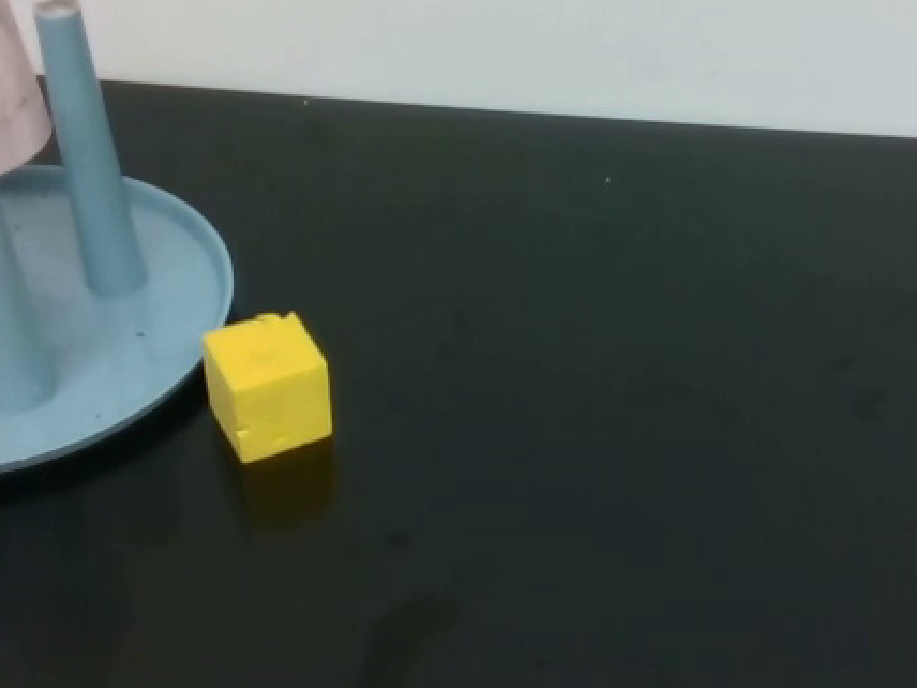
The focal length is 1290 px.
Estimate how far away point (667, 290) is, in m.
0.535
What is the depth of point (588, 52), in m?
0.645
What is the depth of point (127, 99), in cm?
61.0
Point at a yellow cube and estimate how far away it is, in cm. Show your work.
Position in the image: (266, 382)
Endpoints: (247, 320), (290, 450)
Span in the image = sqrt((290 - 247)**2 + (450 - 320)**2) = 137 px
Actual span ~ 4.8 cm
Depth = focal length * actual span / span in the image = 1290 * 4.8 / 137 = 45.2 cm
